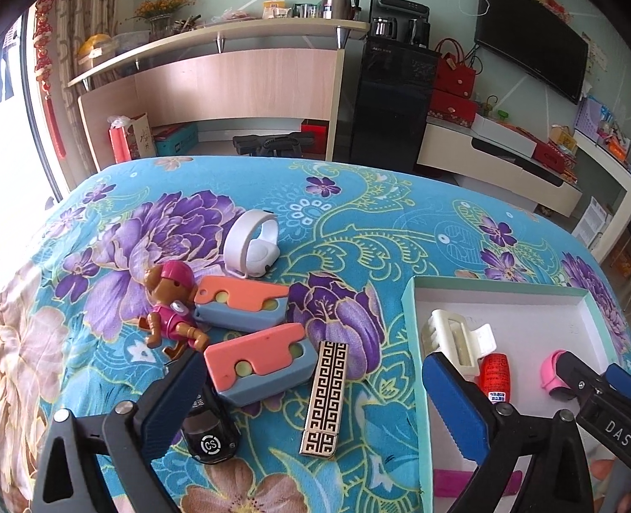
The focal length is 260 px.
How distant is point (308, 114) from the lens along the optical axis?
1.241 metres

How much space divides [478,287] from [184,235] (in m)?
0.296

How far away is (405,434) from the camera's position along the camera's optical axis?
135mm

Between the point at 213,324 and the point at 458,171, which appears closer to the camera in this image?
the point at 213,324

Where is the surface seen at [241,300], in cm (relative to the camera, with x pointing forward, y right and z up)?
(18.2, -5.4, -3.2)

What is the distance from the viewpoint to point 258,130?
4.802 feet

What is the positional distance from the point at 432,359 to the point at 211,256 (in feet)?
0.691

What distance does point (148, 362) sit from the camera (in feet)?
0.504

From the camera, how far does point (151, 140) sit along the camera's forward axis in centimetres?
111.6

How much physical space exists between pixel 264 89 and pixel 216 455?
1.447 m

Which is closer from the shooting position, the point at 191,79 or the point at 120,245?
the point at 120,245

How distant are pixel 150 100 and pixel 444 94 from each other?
1.666 meters

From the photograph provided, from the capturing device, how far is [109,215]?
27.1cm

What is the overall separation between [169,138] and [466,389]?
1.619 m

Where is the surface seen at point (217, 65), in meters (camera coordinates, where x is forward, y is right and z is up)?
(1.028, -0.504, 1.023)

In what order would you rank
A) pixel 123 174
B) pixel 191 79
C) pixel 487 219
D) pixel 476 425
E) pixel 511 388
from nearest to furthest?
pixel 476 425, pixel 511 388, pixel 487 219, pixel 123 174, pixel 191 79

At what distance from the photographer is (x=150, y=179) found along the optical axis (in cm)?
33.5

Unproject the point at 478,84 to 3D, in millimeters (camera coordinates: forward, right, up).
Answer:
(1071, 964, 1053)

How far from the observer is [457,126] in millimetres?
1101

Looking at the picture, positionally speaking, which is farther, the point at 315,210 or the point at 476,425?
the point at 315,210

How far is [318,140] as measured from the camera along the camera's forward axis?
4.295 feet

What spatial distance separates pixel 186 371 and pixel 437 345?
0.498ft

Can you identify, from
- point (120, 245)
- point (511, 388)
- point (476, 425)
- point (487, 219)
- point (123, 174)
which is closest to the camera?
point (476, 425)
